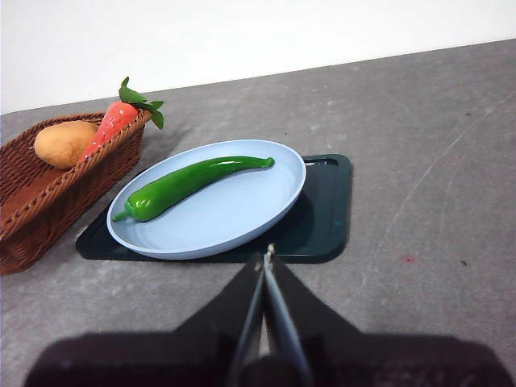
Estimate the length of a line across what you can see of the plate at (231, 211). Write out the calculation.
True span ≈ 18.8 cm
Edges: (111, 232), (305, 168)
Span in the image = sqrt((305 - 111)^2 + (232 - 168)^2) = 204 px
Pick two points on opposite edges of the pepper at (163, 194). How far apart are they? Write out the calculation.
True span ≈ 15.4 cm
Edges: (114, 216), (250, 156)
Span in the image = sqrt((250 - 114)^2 + (216 - 156)^2) = 149 px
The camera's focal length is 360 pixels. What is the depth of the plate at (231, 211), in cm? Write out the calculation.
Distance = focal length * true span / span in the image = 360 * 18.8 / 204 = 33.2 cm
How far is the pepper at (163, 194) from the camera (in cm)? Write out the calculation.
Distance = focal length * true span / span in the image = 360 * 15.4 / 149 = 37.2 cm
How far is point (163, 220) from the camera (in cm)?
36.6
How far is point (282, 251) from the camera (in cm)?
30.0
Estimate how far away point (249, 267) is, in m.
0.115
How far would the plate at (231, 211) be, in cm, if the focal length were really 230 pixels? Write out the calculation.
Distance = focal length * true span / span in the image = 230 * 18.8 / 204 = 21.2 cm
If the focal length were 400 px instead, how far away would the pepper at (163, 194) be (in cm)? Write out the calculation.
Distance = focal length * true span / span in the image = 400 * 15.4 / 149 = 41.3 cm
